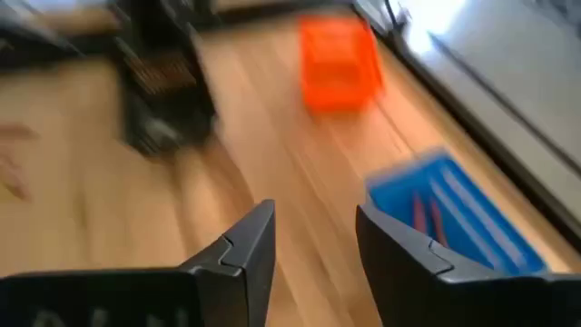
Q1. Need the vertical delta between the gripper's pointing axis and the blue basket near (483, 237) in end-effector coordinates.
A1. 0.131m down.

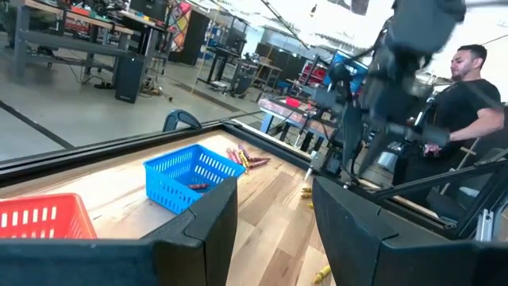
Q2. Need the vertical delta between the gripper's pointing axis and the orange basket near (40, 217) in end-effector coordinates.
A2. 0.093m down.

